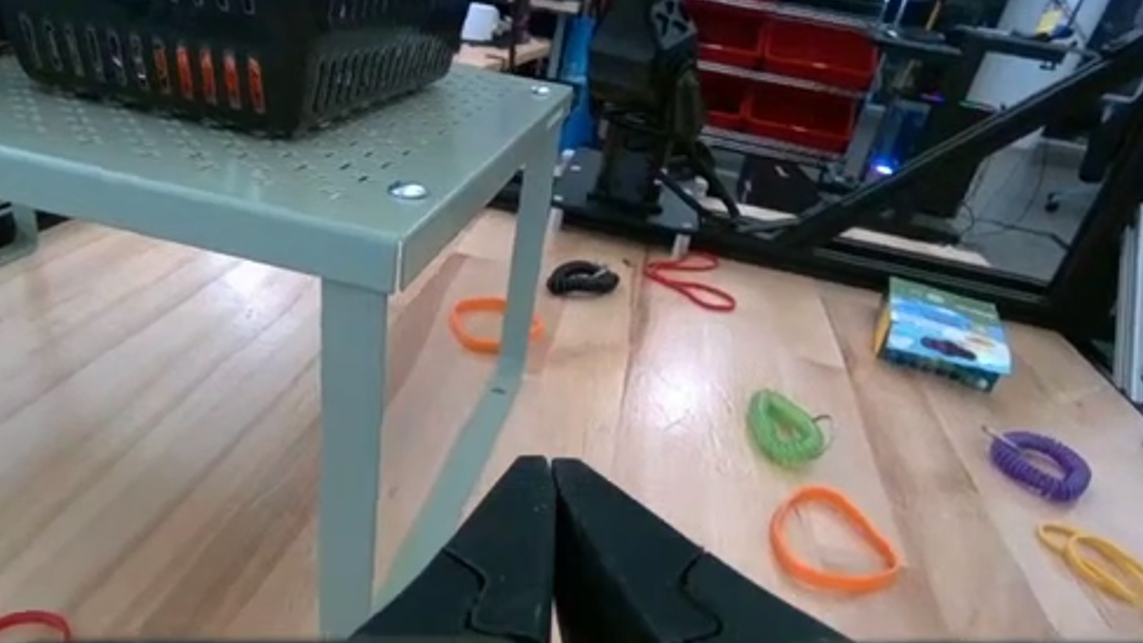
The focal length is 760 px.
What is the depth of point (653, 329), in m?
0.50
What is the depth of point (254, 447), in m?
0.34
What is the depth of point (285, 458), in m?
0.34
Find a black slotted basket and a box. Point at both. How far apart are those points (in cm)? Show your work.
Black slotted basket: at (245, 31), depth ≈ 19.1 cm
Box: at (937, 336), depth ≈ 49.3 cm
Offset across the image ≈ 36.3 cm
Depth offset = 49.3 - 19.1 = 30.2 cm
Total distance = √(offset across the image² + depth offset²) = √(36.3² + 30.2²) = 47.2 cm
